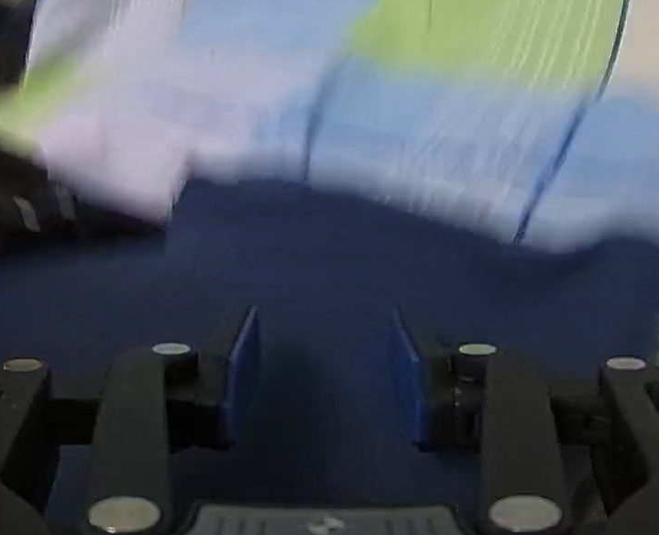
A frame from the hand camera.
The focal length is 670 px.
Estimate the camera's range to the surface at x=92, y=99. (Unit: centimetres) That's 41.9 cm.
Nearer to camera: the surface at x=446, y=107, or the surface at x=91, y=225? I'd say the surface at x=91, y=225.
Depth estimate for the surface at x=476, y=57, please. (Unit: centimetres) About 35.1 cm.
Please identify which of the surface at x=506, y=145 and the surface at x=149, y=365 is nearest the camera. The surface at x=149, y=365, I think.
